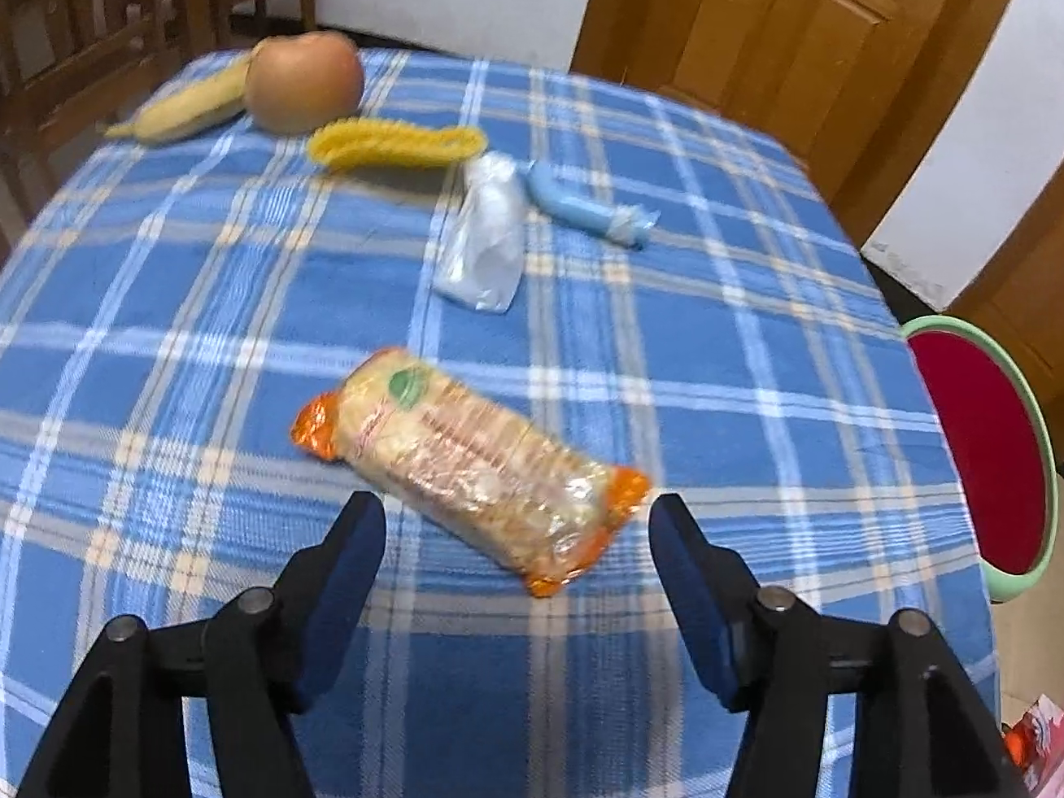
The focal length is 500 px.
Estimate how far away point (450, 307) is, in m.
0.199
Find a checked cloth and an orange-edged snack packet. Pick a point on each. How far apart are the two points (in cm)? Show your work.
Checked cloth: pixel (106, 463), depth ≈ 13.0 cm
Orange-edged snack packet: pixel (526, 499), depth ≈ 14.1 cm
Difference in the image plane ≈ 15.0 cm
Depth difference = 14.1 - 13.0 = 1.1 cm
Straight-line distance = √(difference in the image plane² + depth difference²) = √(15.0² + 1.1²) = 15.0 cm
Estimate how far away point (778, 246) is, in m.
0.282
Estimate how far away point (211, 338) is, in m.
0.168
